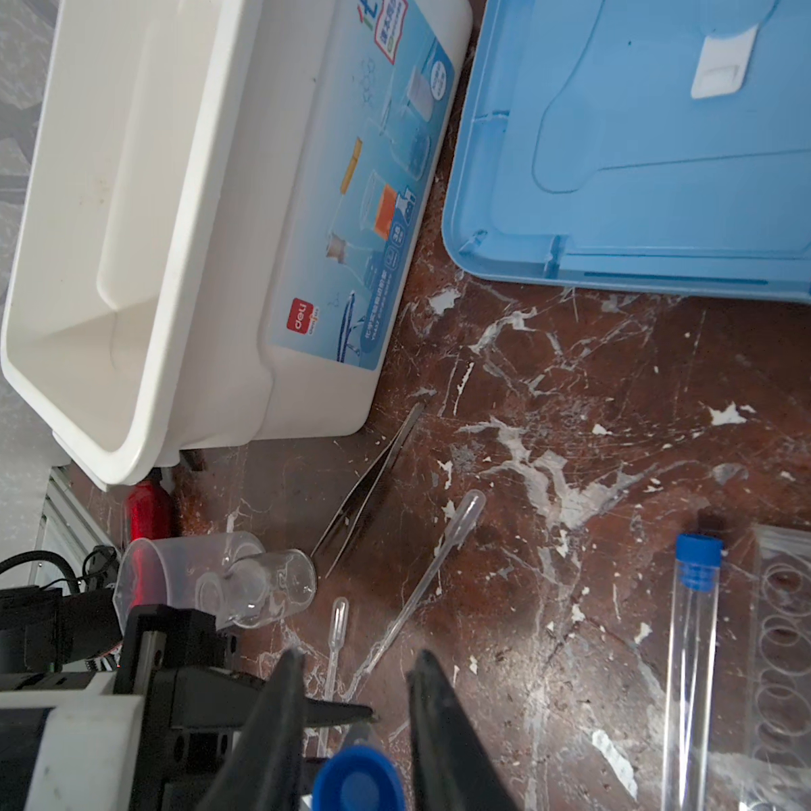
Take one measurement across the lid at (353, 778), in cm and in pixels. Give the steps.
Physical size ≈ 1.4 cm
Edge pixels: (316, 778), (399, 778)
Size in the image = 399 - 316 = 83 px
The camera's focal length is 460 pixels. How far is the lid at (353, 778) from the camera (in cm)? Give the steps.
Depth = focal length * physical size / size in the image = 460 * 1.4 / 83 = 7.8 cm
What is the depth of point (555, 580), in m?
0.239
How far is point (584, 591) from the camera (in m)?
0.230
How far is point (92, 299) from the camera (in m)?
0.352
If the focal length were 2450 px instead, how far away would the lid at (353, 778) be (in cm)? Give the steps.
Depth = focal length * physical size / size in the image = 2450 * 1.4 / 83 = 41.3 cm
